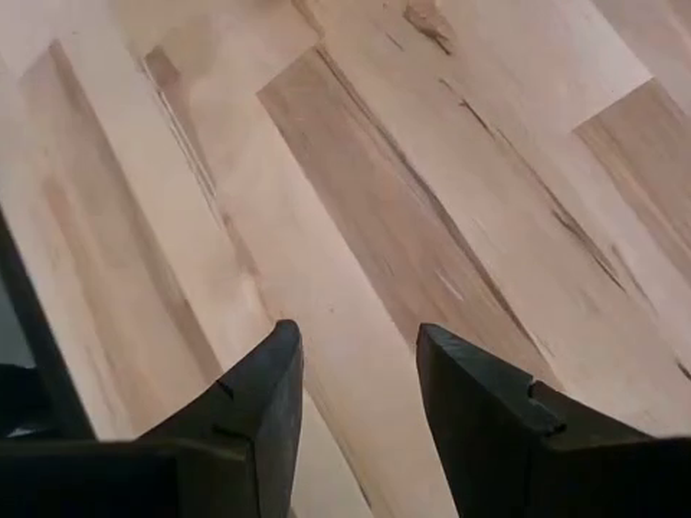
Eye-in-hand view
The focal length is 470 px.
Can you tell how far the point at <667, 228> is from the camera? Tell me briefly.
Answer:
Roughly 0.171 meters from the viewpoint.
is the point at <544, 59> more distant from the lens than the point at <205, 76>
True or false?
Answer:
False
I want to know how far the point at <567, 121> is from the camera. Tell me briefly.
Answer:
Roughly 0.183 meters from the viewpoint.
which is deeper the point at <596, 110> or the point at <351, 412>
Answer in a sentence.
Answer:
That would be the point at <351, 412>.
